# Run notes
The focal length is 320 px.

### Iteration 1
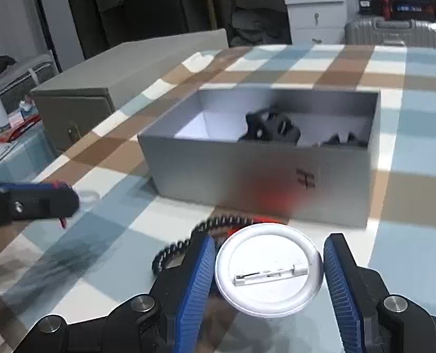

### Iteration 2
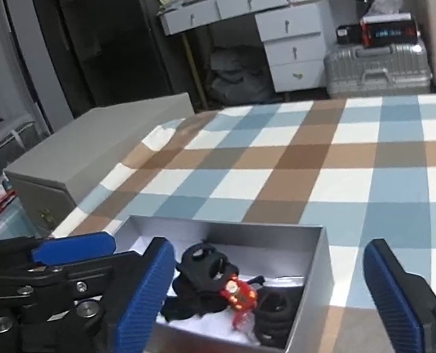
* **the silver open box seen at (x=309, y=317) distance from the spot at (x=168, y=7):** 197.4 cm
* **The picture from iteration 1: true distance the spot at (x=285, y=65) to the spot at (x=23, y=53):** 333.1 cm
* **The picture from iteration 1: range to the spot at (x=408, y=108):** 32.0 cm
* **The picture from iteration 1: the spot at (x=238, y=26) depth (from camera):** 191.5 cm
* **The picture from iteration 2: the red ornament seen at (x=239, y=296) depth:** 21.9 cm
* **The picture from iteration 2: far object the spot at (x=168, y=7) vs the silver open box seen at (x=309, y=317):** the spot at (x=168, y=7)
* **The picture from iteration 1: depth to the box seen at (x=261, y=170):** 21.6 cm
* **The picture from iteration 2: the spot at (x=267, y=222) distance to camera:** 32.7 cm
